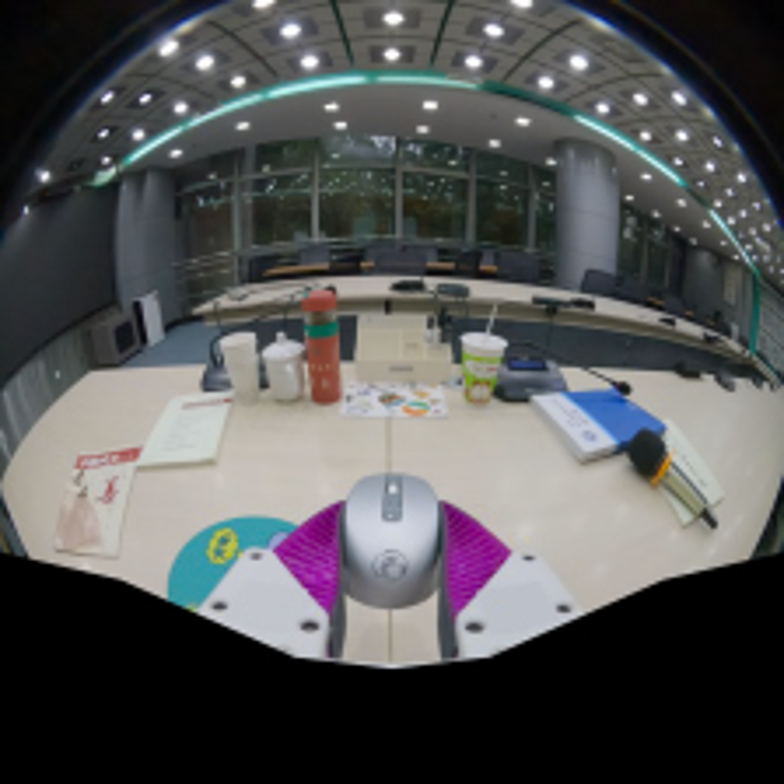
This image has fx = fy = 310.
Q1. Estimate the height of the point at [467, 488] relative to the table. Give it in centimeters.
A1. 0.0cm.

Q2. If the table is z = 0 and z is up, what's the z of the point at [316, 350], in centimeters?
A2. 11.4cm.

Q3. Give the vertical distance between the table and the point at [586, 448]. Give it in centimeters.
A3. 2.6cm.

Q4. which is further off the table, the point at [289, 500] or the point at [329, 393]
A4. The point at [329, 393].

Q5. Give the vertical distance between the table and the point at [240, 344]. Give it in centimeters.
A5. 13.3cm.

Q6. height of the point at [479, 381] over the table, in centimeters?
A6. 5.9cm.

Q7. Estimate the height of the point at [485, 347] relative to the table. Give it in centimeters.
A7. 12.9cm.

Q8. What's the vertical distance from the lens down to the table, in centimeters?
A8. 32.0cm.

